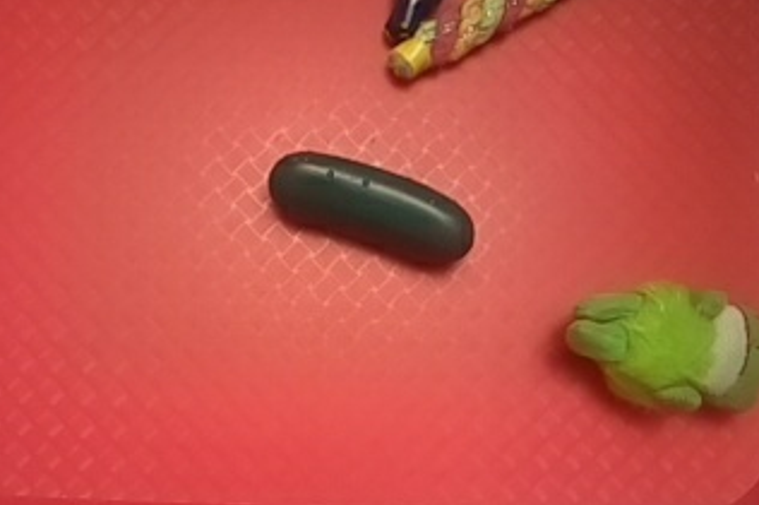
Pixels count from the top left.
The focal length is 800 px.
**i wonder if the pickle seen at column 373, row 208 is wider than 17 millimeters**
yes

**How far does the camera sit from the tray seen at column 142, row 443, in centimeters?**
About 29.5 centimeters from the camera.

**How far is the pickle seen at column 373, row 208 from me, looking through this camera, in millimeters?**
The depth is 281 millimeters.

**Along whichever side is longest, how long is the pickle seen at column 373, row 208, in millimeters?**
Around 76 millimeters, longest side.

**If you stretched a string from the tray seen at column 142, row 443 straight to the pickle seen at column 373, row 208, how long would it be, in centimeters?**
approx 12.1 centimeters

